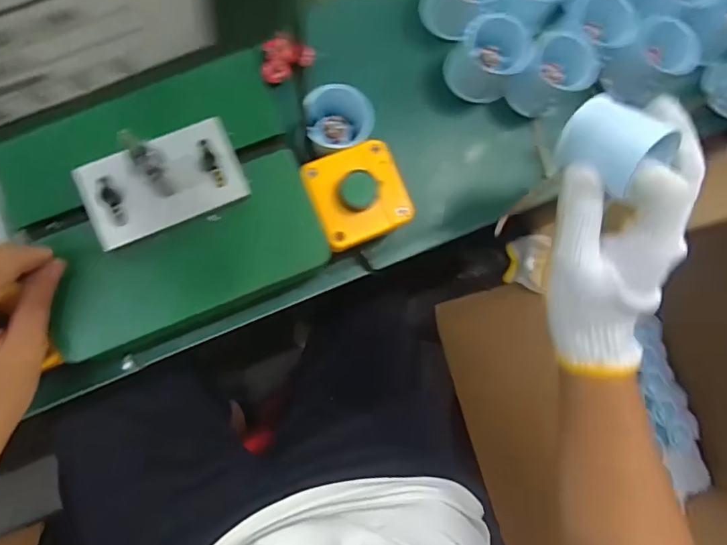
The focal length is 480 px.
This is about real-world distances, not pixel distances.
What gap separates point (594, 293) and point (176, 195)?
28.6cm

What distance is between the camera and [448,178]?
0.443 meters

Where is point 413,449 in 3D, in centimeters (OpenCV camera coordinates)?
(7.2, 26.0, 72.3)

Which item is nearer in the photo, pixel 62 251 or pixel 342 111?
pixel 62 251

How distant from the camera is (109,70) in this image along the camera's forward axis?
8.1cm

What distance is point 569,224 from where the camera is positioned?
0.322m

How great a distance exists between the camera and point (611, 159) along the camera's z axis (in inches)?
12.76

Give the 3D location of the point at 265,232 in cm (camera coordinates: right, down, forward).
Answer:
(-7.1, -2.9, 34.0)

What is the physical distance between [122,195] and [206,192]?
0.054m

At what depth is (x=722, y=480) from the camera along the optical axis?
1.143 m

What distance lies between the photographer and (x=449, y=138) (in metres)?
0.446

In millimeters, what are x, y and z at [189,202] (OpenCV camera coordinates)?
(-118, -47, 318)

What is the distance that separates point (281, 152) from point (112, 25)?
275mm

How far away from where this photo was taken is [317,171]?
348 mm

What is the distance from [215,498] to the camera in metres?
0.496

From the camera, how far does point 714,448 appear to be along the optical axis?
3.755ft

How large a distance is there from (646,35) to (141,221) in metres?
0.434

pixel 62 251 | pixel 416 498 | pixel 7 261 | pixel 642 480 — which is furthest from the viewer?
pixel 416 498

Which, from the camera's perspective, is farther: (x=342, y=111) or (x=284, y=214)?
(x=342, y=111)

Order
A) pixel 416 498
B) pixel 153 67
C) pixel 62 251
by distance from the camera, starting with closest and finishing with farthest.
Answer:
pixel 153 67 < pixel 62 251 < pixel 416 498

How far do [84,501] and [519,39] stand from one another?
0.600m

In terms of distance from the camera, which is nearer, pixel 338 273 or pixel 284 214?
pixel 284 214

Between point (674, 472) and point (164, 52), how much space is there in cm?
138.2
